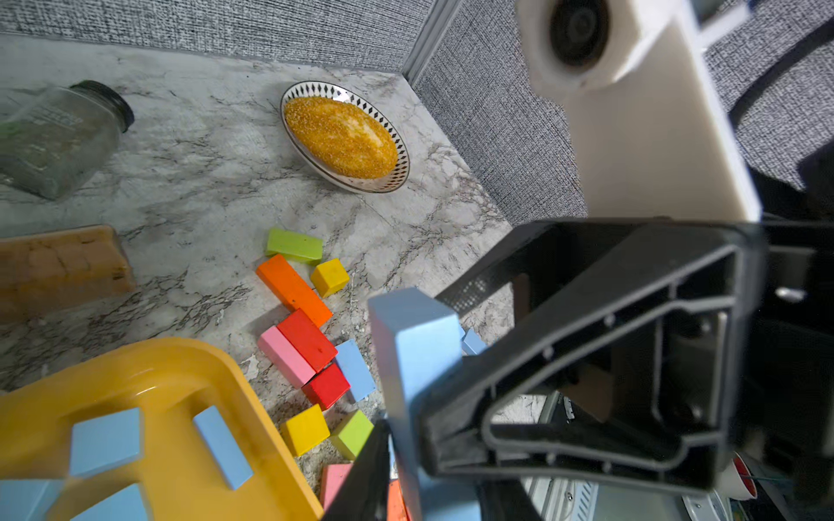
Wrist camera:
Query: Who is nearer to the camera, the yellow tray at (172,377) or the patterned bowl at (357,187)?
[1] the patterned bowl
[2] the yellow tray
Result: 2
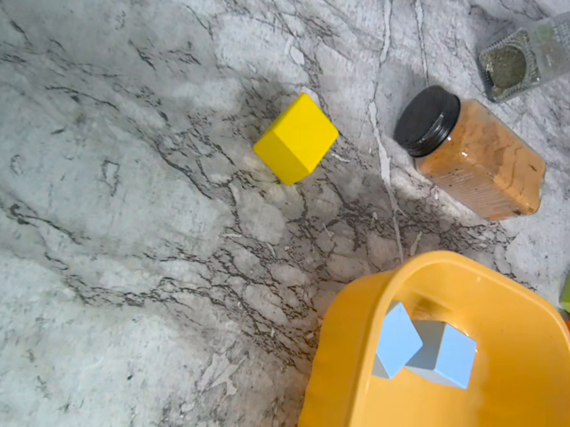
Query: Who is nearer to the camera, the yellow cube at (294,144) or the black lid at (431,115)?
[1] the yellow cube
[2] the black lid
Result: 1
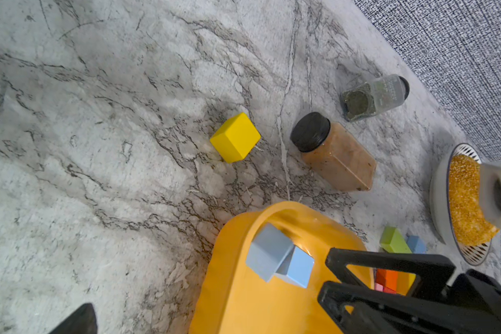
Query: Who is nearer to the camera, the yellow cube at (237,136) or the black lid at (310,131)?
[1] the black lid
[2] the yellow cube
Result: 2
